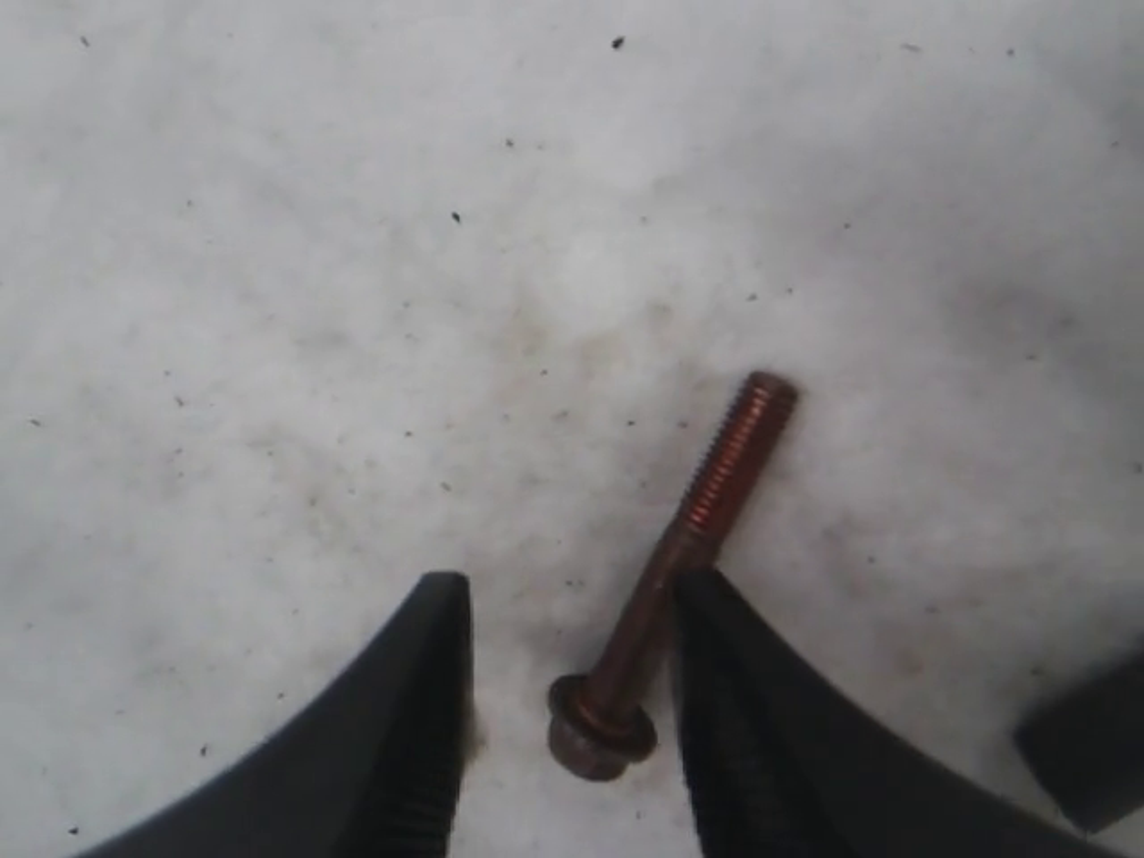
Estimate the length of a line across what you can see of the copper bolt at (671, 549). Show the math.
Actual size ~ 7.1 cm
Edges: (578, 774), (739, 389)
Apparent size = sqrt((739 - 578)**2 + (774 - 389)**2) = 417 px
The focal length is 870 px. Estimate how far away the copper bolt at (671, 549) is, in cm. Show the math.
Depth = focal length * actual size / apparent size = 870 * 7.1 / 417 = 14.8 cm
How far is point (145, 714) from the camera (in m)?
0.18
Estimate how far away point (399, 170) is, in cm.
14.5
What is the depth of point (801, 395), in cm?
14.4
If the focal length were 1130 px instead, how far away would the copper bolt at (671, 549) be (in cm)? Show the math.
Depth = focal length * actual size / apparent size = 1130 * 7.1 / 417 = 19.2 cm
